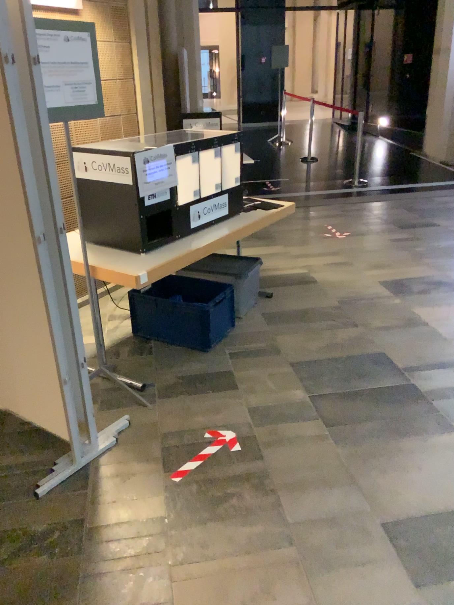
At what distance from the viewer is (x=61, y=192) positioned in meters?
2.75

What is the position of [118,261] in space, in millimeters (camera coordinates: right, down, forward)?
(-544, -207, 2617)

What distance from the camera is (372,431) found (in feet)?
8.13

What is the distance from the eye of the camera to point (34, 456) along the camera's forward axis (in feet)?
7.83

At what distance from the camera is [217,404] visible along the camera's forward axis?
8.98ft

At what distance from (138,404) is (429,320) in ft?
6.69

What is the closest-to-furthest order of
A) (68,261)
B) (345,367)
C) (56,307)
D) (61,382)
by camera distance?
1. (56,307)
2. (61,382)
3. (68,261)
4. (345,367)

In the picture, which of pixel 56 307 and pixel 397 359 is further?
pixel 397 359

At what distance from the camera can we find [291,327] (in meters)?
3.52

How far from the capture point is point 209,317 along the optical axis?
3.23 m

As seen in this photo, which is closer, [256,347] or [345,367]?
[345,367]

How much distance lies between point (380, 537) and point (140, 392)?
1.43 m

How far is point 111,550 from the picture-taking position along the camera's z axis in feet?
6.24

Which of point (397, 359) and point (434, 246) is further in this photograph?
point (434, 246)

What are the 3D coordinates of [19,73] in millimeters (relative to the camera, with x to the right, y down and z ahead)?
(-702, -775, 1758)

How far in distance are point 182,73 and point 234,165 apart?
2043mm

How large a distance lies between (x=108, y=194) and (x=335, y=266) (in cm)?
247

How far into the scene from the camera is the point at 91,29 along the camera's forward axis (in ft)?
7.49

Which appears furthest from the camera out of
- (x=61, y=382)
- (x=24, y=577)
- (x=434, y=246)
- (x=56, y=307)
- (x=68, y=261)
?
(x=434, y=246)

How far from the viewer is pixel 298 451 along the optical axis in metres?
2.37

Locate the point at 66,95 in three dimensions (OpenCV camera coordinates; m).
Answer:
(-0.69, -0.89, 2.25)

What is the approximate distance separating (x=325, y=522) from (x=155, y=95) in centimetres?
352

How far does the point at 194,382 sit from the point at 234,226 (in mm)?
980
